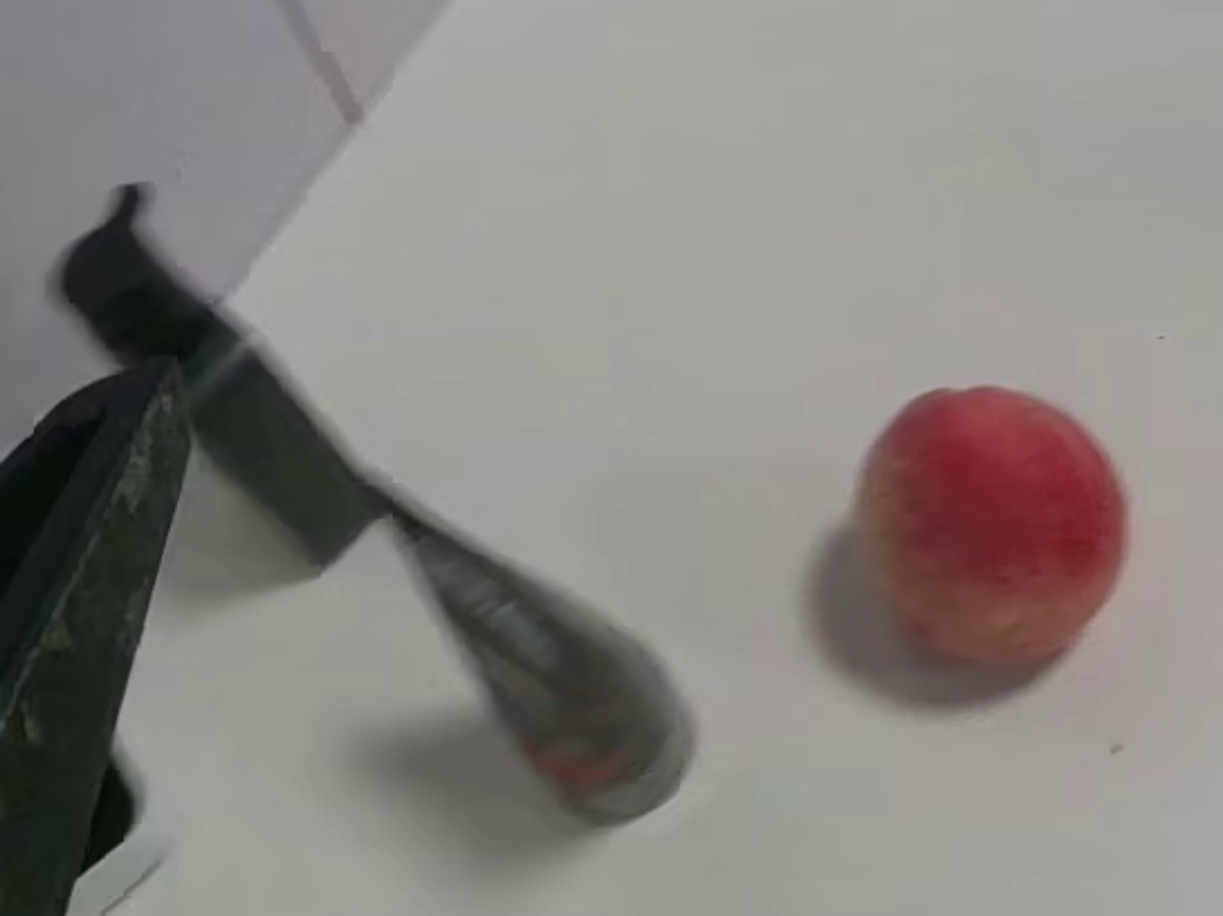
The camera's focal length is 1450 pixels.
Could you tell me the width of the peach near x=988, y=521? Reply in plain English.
Roughly 7.2 cm.
